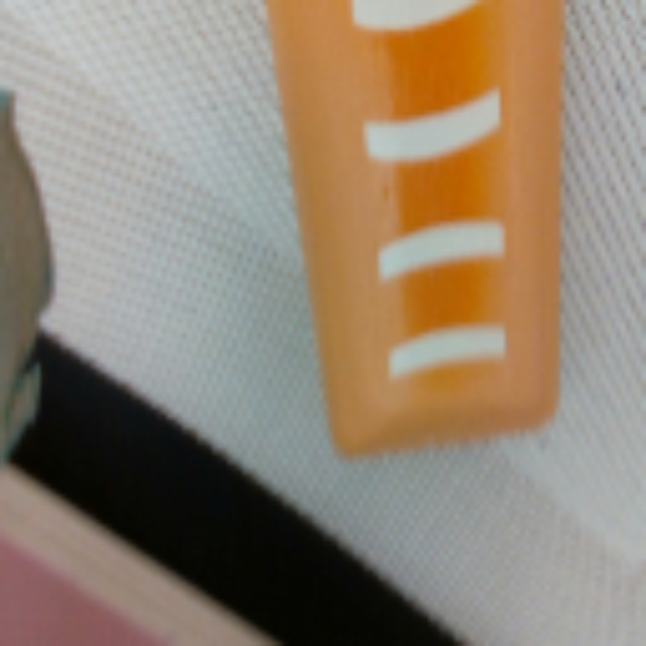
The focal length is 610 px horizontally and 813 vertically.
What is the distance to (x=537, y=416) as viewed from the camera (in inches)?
4.66

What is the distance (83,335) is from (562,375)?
11.0cm

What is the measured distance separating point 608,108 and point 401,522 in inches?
3.33

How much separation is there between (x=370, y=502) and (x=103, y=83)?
9.4 centimetres

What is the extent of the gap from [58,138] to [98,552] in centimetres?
6.5

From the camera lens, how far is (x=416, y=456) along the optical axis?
149mm

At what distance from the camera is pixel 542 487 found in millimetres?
150

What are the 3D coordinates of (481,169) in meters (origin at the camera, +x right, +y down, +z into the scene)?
(0.026, -0.020, 0.101)

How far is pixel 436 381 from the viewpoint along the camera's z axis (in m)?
0.112

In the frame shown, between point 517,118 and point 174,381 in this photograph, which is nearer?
point 517,118

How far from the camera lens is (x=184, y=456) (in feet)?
0.495

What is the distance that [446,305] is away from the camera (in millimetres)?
107

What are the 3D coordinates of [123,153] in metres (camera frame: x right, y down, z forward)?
(-0.042, -0.028, 0.129)

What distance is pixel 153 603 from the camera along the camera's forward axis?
0.437ft

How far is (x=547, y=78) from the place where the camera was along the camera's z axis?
0.100 metres

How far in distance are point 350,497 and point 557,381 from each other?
5.6 centimetres

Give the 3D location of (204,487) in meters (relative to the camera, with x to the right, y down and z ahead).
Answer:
(-0.029, 0.029, 0.153)

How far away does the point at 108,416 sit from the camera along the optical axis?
14.8 cm

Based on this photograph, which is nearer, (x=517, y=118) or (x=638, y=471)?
(x=517, y=118)

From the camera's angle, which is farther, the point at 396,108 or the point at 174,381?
the point at 174,381

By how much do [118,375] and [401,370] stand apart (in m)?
0.071
